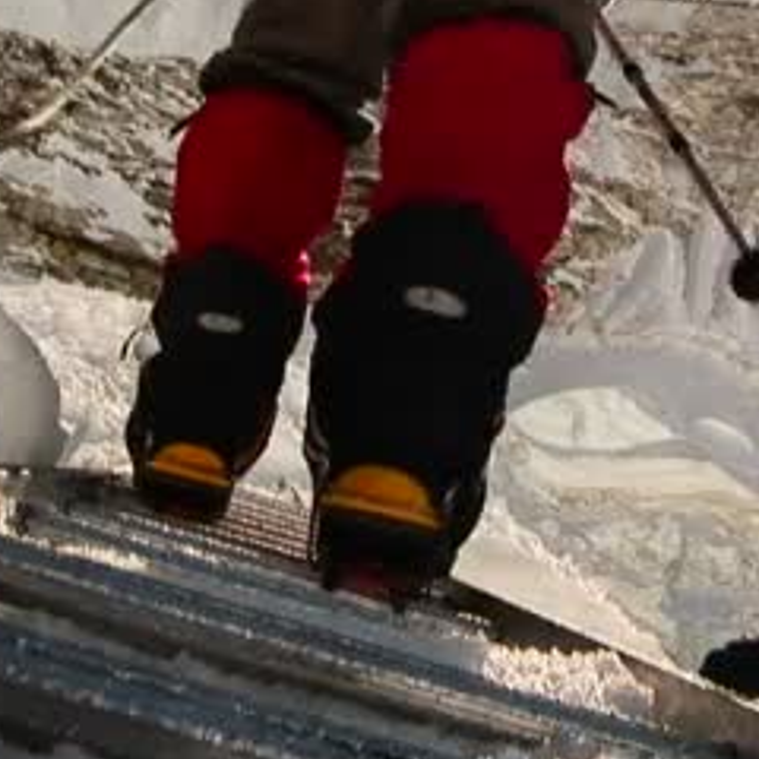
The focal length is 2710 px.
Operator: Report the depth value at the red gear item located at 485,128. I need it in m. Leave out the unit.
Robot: 2.10
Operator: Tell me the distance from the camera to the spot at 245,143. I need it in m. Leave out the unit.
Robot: 2.35
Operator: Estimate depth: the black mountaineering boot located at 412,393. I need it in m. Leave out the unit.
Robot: 2.07
